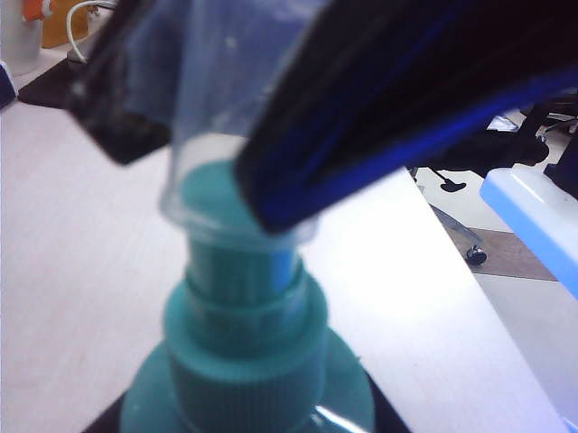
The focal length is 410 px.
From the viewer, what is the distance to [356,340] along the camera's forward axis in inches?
7.34

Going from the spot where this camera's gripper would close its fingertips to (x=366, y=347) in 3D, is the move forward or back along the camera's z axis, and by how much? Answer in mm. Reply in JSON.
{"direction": "forward", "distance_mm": 89}

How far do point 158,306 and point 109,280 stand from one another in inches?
1.06

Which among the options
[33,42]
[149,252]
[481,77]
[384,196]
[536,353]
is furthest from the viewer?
[536,353]

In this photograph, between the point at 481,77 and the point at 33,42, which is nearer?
the point at 481,77

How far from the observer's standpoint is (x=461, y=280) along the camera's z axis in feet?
0.773

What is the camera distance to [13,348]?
0.152 metres

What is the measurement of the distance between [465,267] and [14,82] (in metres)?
0.374

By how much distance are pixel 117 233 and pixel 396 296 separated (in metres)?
0.149

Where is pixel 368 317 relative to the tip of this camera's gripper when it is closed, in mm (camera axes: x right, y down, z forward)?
(44, 11, 104)

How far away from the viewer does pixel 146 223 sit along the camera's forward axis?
0.225 m

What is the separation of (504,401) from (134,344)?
0.155m

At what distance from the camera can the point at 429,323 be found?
0.668 feet

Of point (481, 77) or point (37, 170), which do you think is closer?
point (481, 77)

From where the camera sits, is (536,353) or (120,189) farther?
(536,353)

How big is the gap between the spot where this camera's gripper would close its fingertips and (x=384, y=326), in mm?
115

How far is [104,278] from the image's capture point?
0.616 ft

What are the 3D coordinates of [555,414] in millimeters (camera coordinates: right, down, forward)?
(110, 83, 173)

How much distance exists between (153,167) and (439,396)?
0.214 meters

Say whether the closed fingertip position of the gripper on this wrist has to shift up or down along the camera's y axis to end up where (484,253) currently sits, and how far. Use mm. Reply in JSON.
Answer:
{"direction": "down", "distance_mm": 70}

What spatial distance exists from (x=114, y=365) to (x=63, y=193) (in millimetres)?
121

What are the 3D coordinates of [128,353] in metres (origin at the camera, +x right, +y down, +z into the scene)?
(-0.065, 0.053, 0.160)

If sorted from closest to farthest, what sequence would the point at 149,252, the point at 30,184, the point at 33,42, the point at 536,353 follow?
the point at 149,252 < the point at 30,184 < the point at 33,42 < the point at 536,353

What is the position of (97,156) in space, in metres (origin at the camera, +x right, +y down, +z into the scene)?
(-0.130, -0.040, 0.270)

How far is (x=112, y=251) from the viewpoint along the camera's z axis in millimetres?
203

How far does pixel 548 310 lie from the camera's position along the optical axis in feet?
3.573

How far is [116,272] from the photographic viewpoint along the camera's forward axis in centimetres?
19.2
